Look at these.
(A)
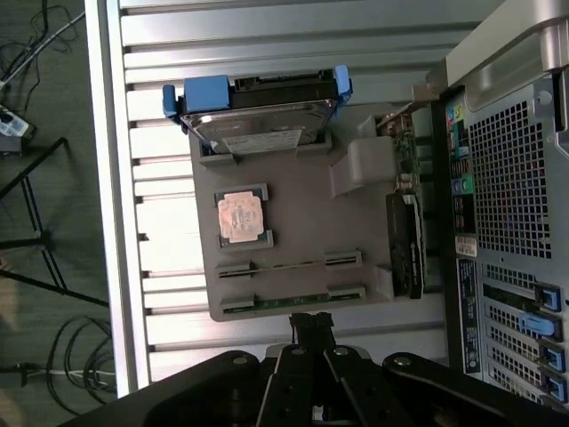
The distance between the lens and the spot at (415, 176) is 11 inches.
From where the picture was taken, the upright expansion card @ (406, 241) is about 12 inches away.
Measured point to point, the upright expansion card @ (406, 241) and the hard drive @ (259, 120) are 6 inches apart.
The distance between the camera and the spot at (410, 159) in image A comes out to 12 inches.
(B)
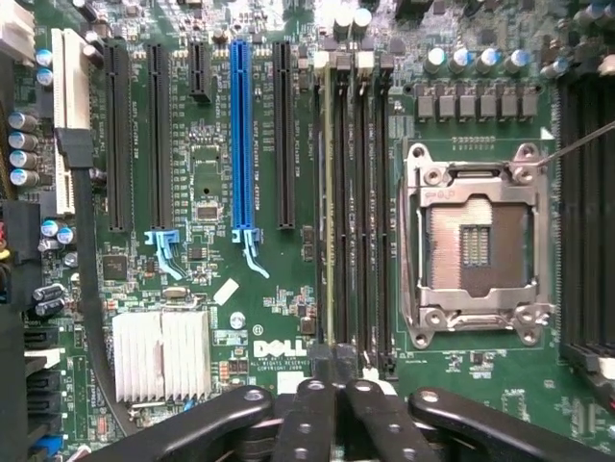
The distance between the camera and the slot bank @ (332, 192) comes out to 7 inches.
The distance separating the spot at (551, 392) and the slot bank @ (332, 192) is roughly 6 inches.
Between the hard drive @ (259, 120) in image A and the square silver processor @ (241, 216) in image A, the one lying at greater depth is the square silver processor.
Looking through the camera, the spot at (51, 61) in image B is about 7 inches away.
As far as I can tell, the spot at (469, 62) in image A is 11 inches from the camera.
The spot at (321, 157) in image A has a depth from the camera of 14 inches.
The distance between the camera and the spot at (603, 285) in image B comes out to 8 inches.
